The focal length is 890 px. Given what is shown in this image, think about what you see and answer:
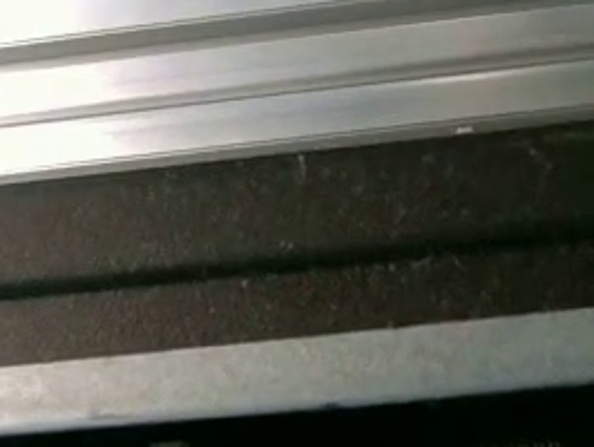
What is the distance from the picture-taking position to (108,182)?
0.067 metres

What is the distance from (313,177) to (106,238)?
1.6 centimetres

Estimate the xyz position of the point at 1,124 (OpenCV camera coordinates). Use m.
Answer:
(-0.087, -0.030, 0.269)

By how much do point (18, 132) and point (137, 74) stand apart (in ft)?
0.127

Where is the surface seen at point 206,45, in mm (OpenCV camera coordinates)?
(-26, -52, 262)

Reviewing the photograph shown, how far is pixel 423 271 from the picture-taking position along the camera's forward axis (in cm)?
6.3

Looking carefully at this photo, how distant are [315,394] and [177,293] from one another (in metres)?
0.013

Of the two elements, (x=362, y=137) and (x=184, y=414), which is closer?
(x=184, y=414)

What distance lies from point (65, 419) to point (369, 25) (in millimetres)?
203

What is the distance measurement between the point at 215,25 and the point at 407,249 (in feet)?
0.691

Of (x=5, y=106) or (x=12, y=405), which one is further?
(x=5, y=106)

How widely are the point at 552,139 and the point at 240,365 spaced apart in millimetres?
28

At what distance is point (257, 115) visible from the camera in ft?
0.836

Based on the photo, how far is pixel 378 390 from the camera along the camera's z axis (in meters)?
0.062

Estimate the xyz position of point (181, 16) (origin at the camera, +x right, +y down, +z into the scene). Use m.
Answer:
(-0.034, -0.062, 0.265)

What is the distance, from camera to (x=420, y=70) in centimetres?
24.8

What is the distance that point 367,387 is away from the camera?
0.063 meters

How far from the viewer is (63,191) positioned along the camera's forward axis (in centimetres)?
6.8

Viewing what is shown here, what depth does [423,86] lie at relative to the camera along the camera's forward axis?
24.7 cm

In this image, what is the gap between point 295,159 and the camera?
0.213ft
